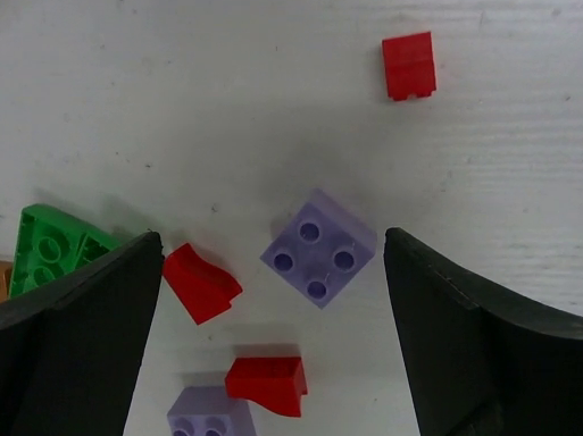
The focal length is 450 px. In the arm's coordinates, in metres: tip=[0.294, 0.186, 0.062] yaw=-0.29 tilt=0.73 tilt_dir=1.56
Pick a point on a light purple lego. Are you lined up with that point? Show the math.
Light purple lego: at (325, 245)
Spot straight below the gripper: (285, 225)
Gap right in the image ≈ 0.015 m
Gap up in the image ≈ -0.007 m
Image right, in the arm's axes = (cos(yaw), sin(yaw)) = (cos(-0.29), sin(-0.29)) = (0.958, -0.286)
Image up, in the arm's axes = (-sin(yaw), cos(yaw)) = (0.286, 0.958)
Move = gap right × image right + gap up × image up = 0.015 × (0.958, -0.286) + (-0.007) × (0.286, 0.958) = (0.012, -0.011) m
Goal = tip + move = (0.294, 0.186) + (0.012, -0.011) = (0.306, 0.175) m
Distance to move = √(0.012² + (-0.011)²) = 0.016 m
Lined up (within 0.02 m)? 0.016 < 0.02, so yes
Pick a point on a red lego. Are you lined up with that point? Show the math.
Red lego: at (201, 285)
Spot straight below the gripper: (285, 225)
Gap right in the image ≈ -0.038 m
Gap up in the image ≈ -0.030 m
Image right, in the arm's axes = (cos(yaw), sin(yaw)) = (cos(-0.29), sin(-0.29)) = (0.958, -0.286)
Image up, in the arm's axes = (-sin(yaw), cos(yaw)) = (0.286, 0.958)
Move = gap right × image right + gap up × image up = -0.038 × (0.958, -0.286) + (-0.030) × (0.286, 0.958) = (-0.045, -0.018) m
Goal = tip + move = (0.294, 0.186) + (-0.045, -0.018) = (0.249, 0.168) m
Distance to move = √((-0.045)² + (-0.018)²) = 0.048 m
Lined up (within 0.02 m)? 0.048 ≥ 0.02, so no
